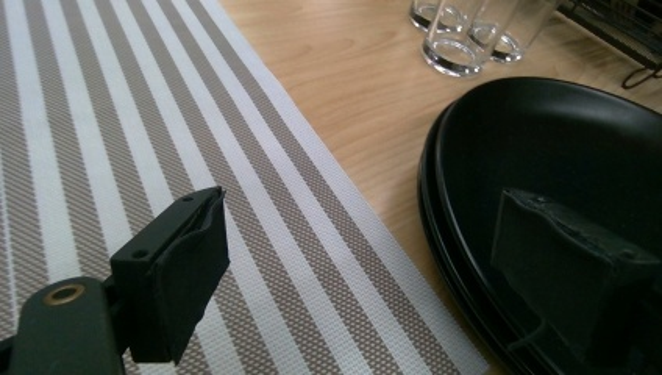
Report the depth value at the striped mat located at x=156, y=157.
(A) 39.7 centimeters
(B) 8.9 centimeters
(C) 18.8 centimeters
C
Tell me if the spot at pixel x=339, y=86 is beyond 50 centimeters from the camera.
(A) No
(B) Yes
A
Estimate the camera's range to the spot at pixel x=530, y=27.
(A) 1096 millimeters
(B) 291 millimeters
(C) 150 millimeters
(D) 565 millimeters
B
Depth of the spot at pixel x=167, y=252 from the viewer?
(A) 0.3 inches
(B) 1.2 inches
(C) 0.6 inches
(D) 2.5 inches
D
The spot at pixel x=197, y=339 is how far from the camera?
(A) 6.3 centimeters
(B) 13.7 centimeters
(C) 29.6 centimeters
B
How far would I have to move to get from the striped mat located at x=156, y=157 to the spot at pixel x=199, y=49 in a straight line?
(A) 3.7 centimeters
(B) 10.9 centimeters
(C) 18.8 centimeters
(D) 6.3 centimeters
B
